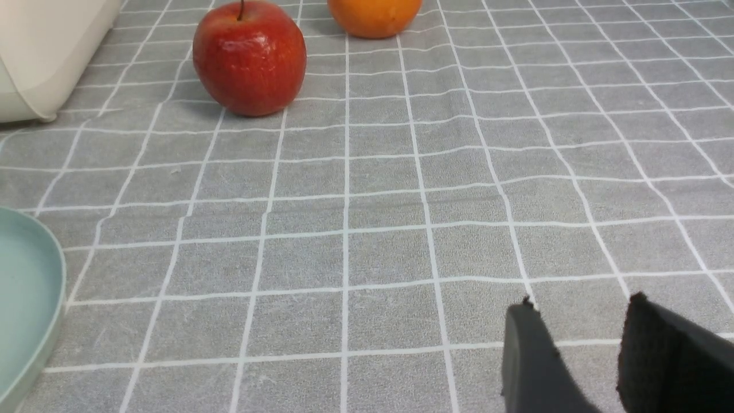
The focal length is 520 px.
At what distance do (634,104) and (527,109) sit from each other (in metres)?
0.083

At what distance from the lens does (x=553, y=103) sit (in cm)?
40.7

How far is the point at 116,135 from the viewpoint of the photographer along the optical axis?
1.267ft

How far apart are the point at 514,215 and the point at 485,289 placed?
6.2cm

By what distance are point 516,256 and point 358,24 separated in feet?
0.938

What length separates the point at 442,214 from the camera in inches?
12.33

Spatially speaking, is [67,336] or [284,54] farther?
[284,54]

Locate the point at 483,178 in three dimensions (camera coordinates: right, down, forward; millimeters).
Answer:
(68, -24, 339)

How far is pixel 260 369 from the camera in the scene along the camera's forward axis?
24.3 cm

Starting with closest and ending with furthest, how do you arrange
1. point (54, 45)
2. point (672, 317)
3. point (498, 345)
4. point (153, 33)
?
point (672, 317)
point (498, 345)
point (54, 45)
point (153, 33)

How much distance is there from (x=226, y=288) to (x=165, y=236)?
60 millimetres

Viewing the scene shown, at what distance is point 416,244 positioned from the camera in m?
0.296

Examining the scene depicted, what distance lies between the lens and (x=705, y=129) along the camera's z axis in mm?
376

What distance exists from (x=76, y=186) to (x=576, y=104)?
1.192ft

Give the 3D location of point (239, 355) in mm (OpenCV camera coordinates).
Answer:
(-66, 66, 248)

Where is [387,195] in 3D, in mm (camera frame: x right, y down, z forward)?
(6, -13, 329)

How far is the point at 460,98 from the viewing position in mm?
413

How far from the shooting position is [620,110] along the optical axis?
0.397m

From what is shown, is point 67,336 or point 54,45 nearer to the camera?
point 67,336

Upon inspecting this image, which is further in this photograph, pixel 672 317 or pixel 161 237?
pixel 161 237

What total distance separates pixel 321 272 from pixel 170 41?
344 mm

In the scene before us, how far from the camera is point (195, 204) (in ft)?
1.079

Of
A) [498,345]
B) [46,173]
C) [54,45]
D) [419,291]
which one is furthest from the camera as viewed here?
[54,45]
